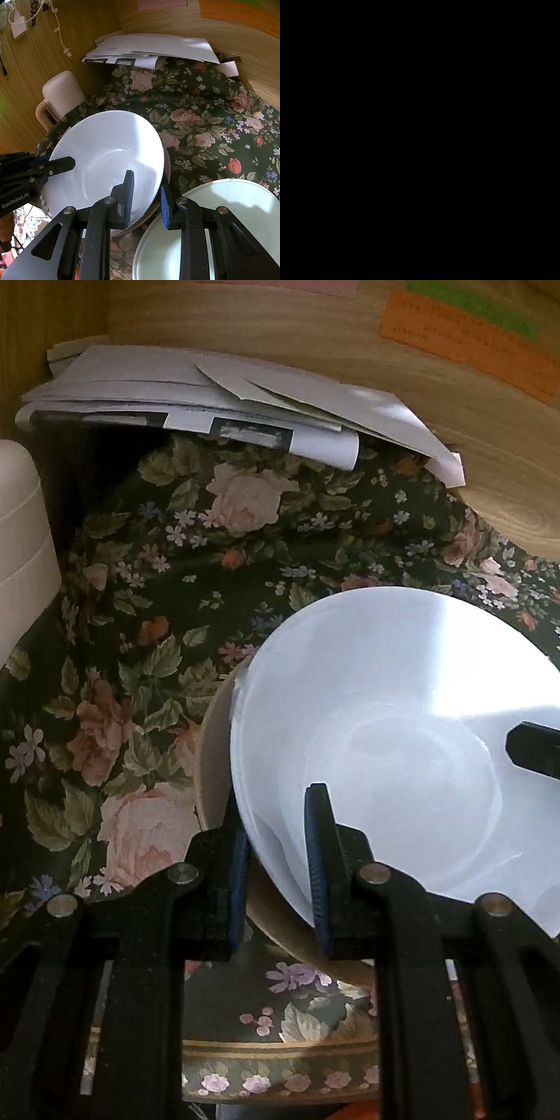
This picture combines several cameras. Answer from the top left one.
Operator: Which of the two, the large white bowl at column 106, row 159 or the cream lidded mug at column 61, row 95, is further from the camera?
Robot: the cream lidded mug
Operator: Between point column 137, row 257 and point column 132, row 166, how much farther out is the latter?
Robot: ~2.4 in
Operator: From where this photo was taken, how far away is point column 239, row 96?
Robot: ~8.6 in
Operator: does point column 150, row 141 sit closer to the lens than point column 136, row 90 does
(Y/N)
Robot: Y
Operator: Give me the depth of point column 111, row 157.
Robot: ~6.8 in
